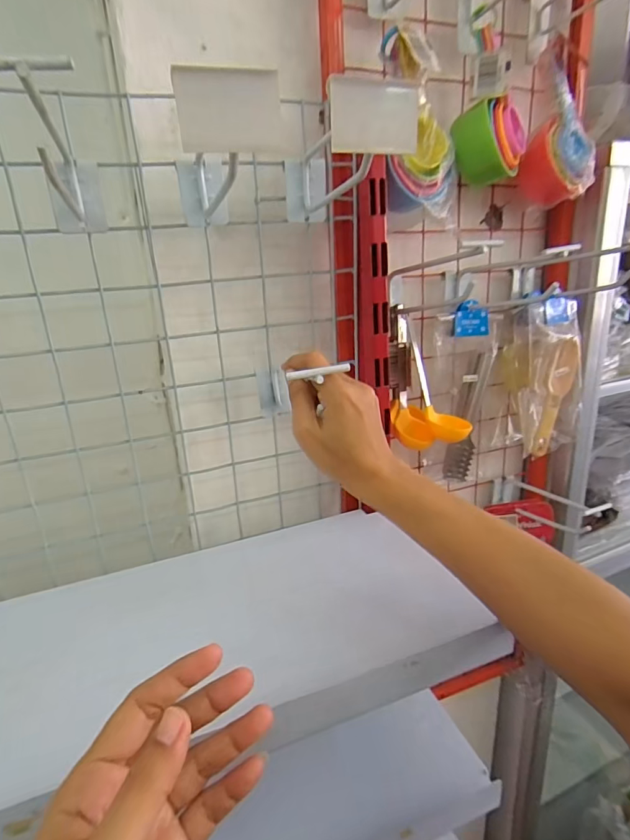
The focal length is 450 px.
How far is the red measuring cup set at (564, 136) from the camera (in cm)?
53.0
